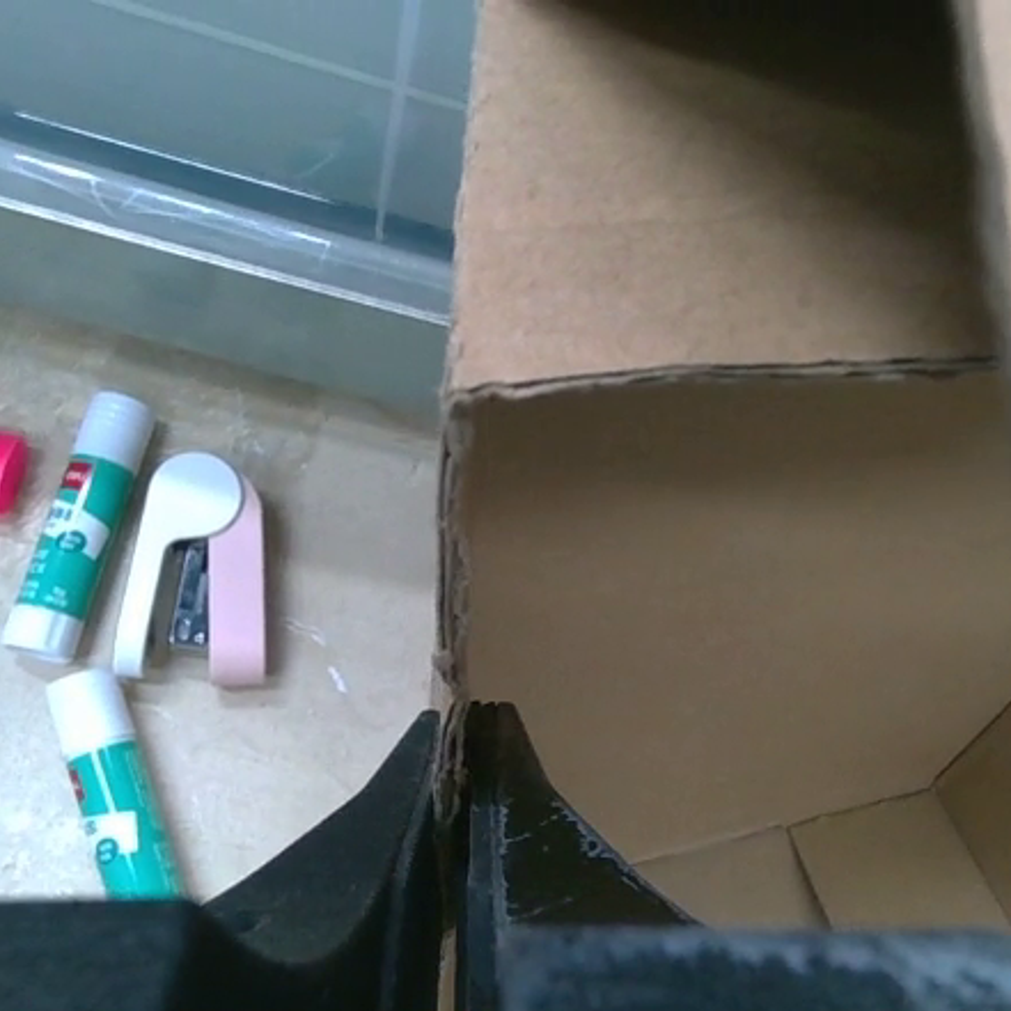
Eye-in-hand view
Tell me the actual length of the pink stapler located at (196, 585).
My estimate is 6 centimetres.
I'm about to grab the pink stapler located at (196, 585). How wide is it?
About 4 centimetres, judging by the image.
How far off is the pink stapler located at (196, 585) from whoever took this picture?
Roughly 29 centimetres from the viewpoint.
